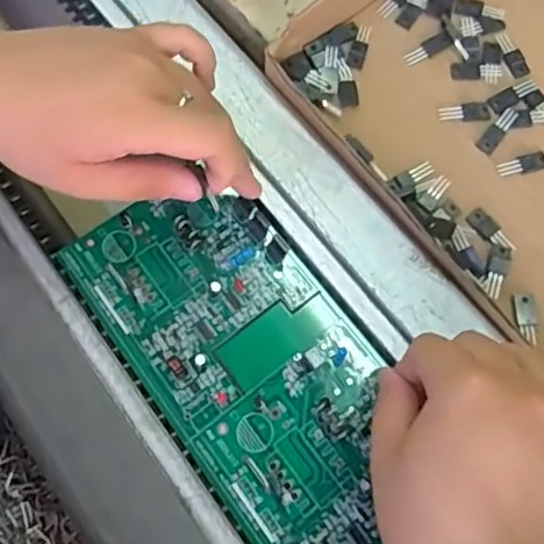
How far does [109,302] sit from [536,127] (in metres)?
0.246

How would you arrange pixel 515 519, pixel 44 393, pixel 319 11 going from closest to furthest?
1. pixel 515 519
2. pixel 44 393
3. pixel 319 11

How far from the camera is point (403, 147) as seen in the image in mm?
352

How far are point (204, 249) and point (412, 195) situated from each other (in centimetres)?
11.2

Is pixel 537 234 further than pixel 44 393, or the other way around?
pixel 537 234

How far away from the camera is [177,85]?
0.851 feet

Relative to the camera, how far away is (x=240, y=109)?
1.116 ft

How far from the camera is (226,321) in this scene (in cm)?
32.1

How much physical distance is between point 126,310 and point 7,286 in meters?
0.055

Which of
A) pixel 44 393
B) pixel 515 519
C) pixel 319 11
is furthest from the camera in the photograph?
pixel 319 11

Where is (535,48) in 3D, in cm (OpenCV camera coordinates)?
(15.3, -13.1, 36.6)

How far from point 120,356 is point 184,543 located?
84mm

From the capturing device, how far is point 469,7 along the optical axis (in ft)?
1.213

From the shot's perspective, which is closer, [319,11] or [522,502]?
[522,502]

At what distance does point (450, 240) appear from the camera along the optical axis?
339 mm

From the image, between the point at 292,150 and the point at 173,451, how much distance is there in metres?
0.155

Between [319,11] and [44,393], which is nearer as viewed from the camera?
[44,393]

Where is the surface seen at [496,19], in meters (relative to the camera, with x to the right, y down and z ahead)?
(0.132, -0.149, 0.368)

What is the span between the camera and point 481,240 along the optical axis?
1.127 feet

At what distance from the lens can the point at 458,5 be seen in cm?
37.0

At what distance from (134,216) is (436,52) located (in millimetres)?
195

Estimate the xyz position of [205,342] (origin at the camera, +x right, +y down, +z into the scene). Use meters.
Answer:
(-0.032, 0.031, 0.318)

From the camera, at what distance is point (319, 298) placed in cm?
32.7
